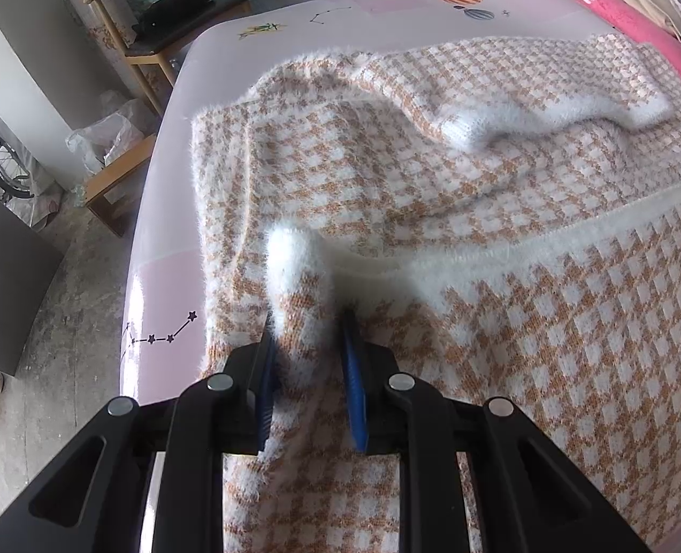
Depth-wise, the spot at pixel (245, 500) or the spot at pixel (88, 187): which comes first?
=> The spot at pixel (245, 500)
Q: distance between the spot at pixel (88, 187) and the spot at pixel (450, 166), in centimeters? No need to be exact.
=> 106 centimetres
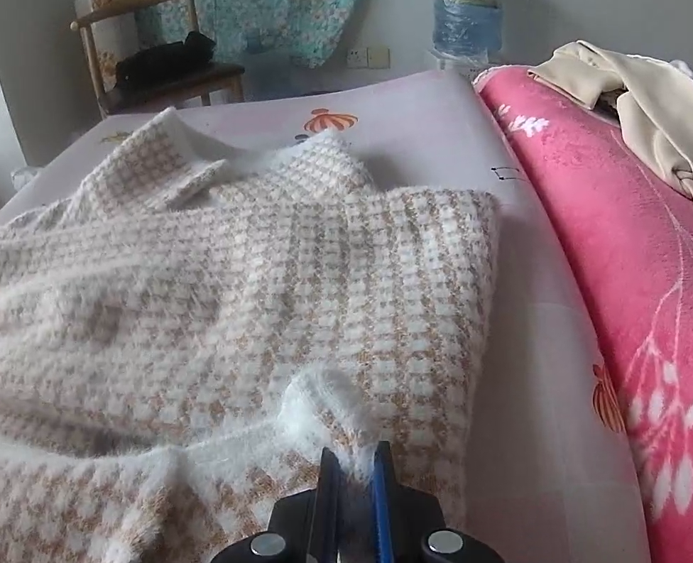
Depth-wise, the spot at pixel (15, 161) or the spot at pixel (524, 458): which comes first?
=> The spot at pixel (524, 458)
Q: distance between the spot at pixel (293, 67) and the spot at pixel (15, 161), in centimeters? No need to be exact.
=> 113 centimetres
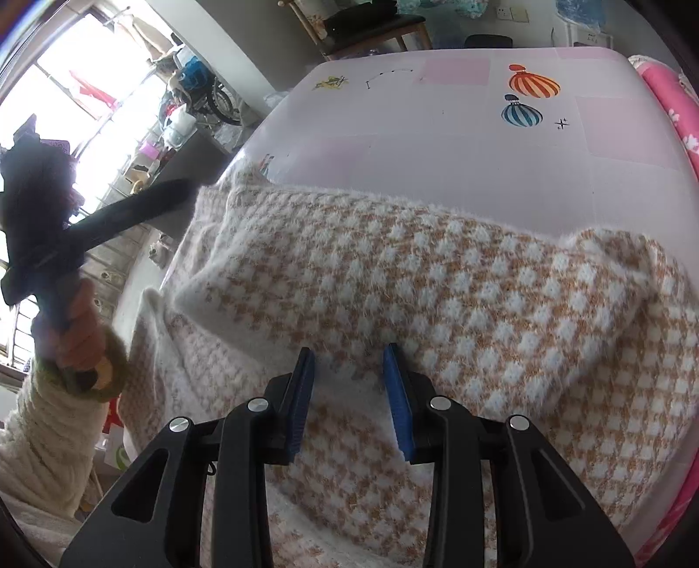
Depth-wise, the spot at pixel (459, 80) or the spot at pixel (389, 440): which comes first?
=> The spot at pixel (389, 440)
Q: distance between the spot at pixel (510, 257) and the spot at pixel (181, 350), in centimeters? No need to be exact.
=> 23 centimetres
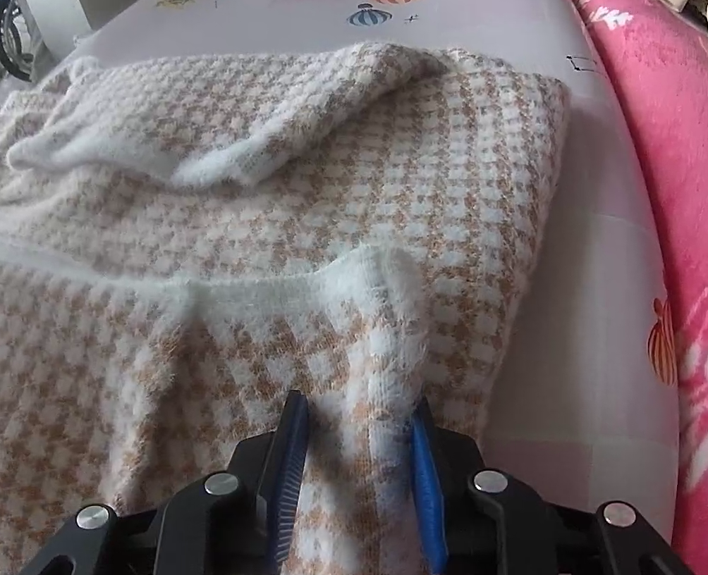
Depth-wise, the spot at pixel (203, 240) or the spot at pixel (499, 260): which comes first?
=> The spot at pixel (499, 260)
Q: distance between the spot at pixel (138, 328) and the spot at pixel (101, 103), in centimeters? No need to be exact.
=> 19 centimetres
